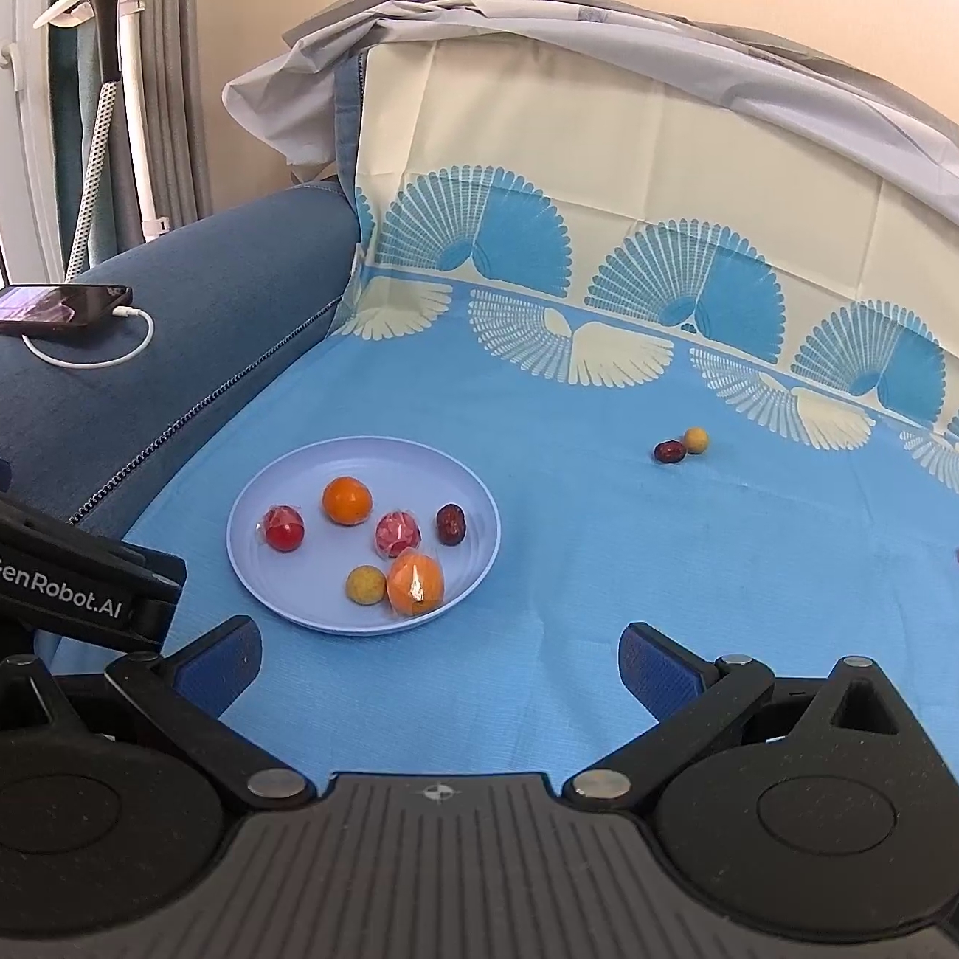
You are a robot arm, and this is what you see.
Suppose the dark red fruit at pixel column 451, row 521 stays put and the phone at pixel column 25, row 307 is blown toward it. Would the phone drift to the right in the photo?
Answer:
yes
If a line-scan sensor read this frame column by column starting from the left edge, which would it capture first, the orange at pixel column 344, row 497 or the phone?
Answer:
the phone
After a quarter turn clockwise of the image, which of the phone or the dark red fruit at pixel column 451, row 521 lies closer to the right edge?
Answer:
the phone
